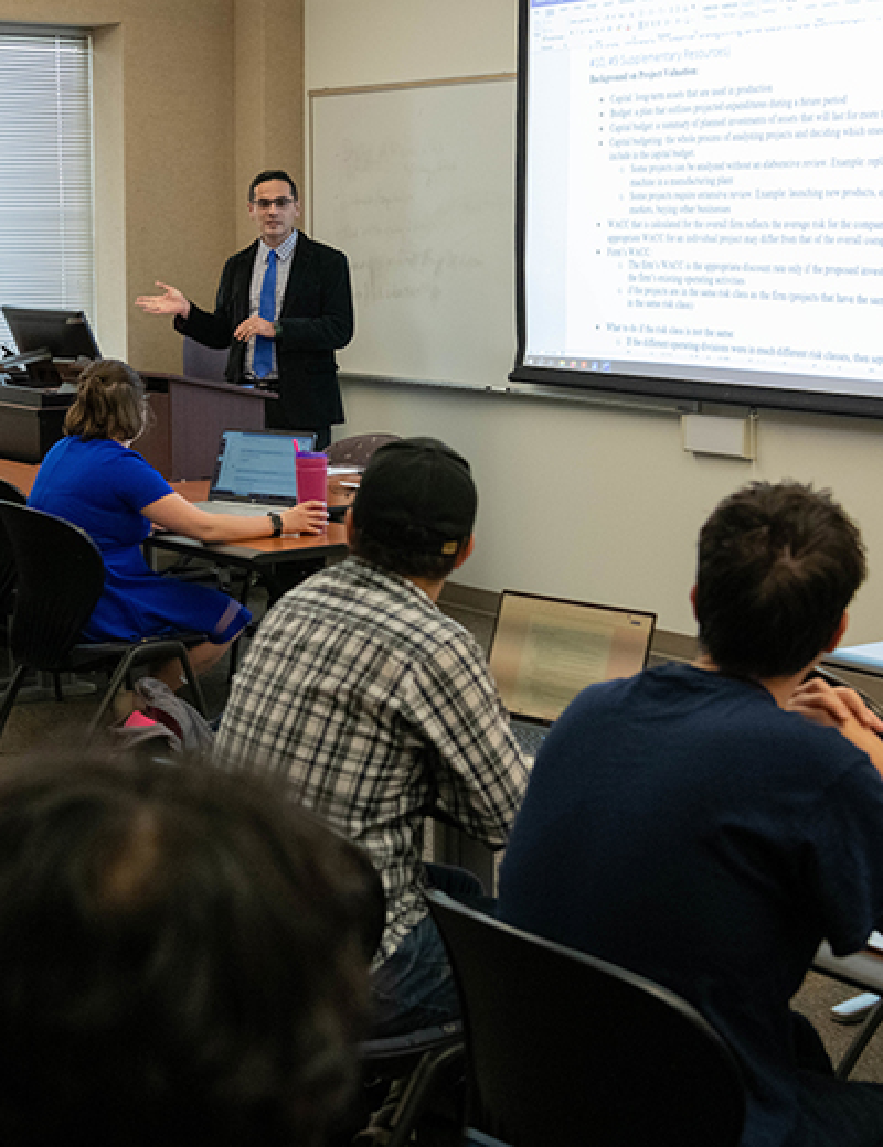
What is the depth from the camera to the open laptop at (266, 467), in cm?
390.6
